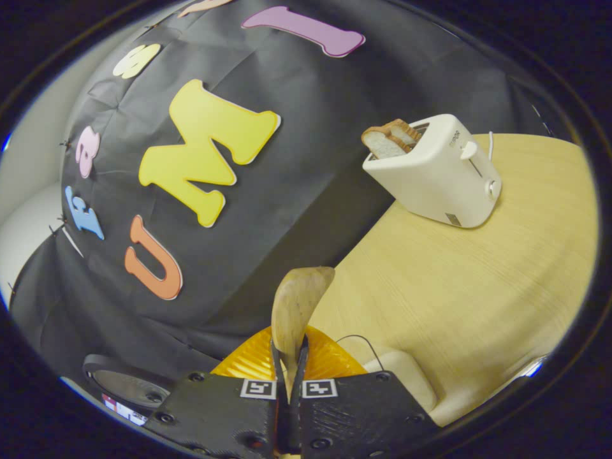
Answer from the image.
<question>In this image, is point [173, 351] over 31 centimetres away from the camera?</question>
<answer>Yes</answer>
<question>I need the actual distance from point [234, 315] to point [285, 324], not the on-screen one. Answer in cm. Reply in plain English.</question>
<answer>Estimated: 61.1 centimetres.</answer>
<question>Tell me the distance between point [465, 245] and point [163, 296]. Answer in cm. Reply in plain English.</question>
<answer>About 83.0 centimetres, straight-line.</answer>
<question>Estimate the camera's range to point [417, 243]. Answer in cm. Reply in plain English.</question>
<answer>36.6 centimetres from the camera.</answer>
